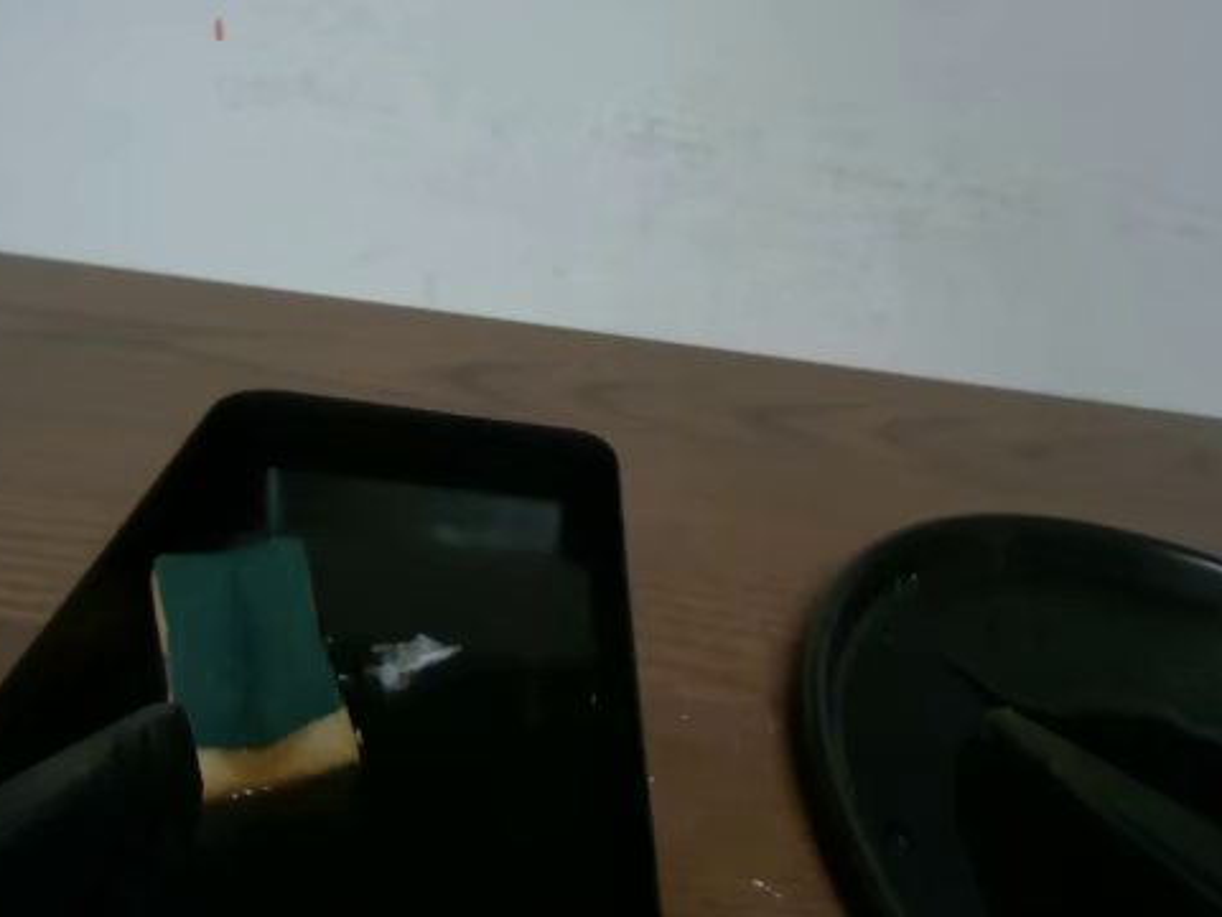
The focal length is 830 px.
Tell me the distance from the camera to the green scouring sponge at [248, 661]. (in millimeters) A rough figure will do.
Answer: About 271 mm
The length of the green scouring sponge at [248, 661] is what (millimeters)? A rough figure will do.
Answer: About 82 mm
